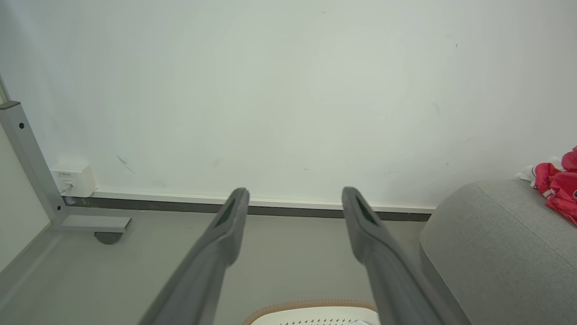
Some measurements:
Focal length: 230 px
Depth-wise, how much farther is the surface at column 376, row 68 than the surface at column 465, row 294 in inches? 5.5
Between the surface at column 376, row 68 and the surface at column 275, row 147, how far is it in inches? 13.7
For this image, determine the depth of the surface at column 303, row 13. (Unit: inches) 21.6
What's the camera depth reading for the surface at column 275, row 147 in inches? 27.6
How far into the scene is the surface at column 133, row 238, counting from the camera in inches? 26.0
